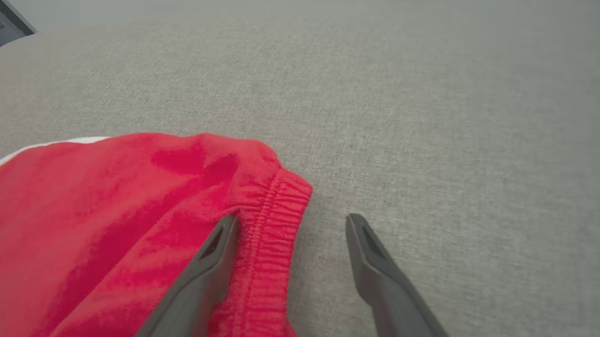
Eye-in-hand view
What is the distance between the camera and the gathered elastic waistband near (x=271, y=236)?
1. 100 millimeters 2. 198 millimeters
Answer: 1. 100 millimeters
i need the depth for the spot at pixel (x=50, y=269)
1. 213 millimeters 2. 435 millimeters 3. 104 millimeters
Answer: 3. 104 millimeters
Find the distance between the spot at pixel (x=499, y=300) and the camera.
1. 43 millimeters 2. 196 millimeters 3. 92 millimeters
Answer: 3. 92 millimeters
